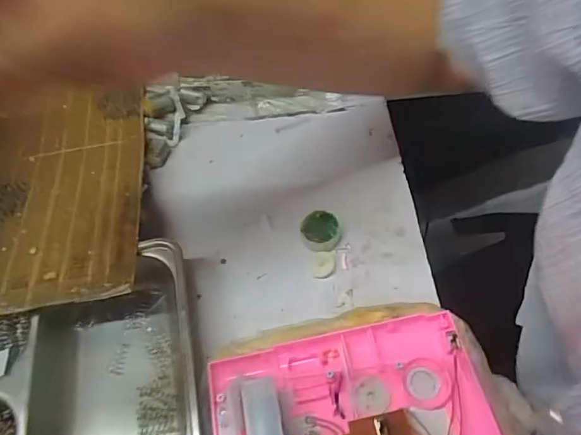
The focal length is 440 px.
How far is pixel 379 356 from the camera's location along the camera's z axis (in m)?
0.29

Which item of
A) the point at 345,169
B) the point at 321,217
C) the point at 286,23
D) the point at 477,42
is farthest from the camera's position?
the point at 345,169

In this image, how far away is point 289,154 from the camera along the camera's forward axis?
1.417 feet

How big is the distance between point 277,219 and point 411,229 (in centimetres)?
11.7

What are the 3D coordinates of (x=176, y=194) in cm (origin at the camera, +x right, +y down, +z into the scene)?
(-10.6, -2.2, 41.1)

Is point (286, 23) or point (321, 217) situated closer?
point (286, 23)

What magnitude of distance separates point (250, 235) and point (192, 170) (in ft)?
0.33

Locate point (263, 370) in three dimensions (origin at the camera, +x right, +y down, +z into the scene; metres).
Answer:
(-0.018, 0.100, 0.286)

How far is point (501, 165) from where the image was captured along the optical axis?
0.93 meters

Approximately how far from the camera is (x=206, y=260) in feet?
1.24

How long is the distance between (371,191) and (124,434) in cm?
27.4

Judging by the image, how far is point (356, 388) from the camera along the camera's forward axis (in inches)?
11.05

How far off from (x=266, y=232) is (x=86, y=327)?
16.1 centimetres

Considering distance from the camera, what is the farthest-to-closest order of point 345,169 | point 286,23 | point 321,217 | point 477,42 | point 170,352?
1. point 345,169
2. point 321,217
3. point 170,352
4. point 477,42
5. point 286,23

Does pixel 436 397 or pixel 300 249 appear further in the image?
pixel 300 249

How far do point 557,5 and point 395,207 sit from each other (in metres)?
0.20

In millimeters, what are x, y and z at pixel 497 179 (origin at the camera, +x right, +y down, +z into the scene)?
(446, -82, 946)

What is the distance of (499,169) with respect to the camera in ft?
3.06

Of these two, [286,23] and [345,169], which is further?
[345,169]

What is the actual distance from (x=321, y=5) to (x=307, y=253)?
0.622 ft

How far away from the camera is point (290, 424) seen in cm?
26.8

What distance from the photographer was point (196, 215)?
1.304 feet

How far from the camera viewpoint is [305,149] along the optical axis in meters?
0.43
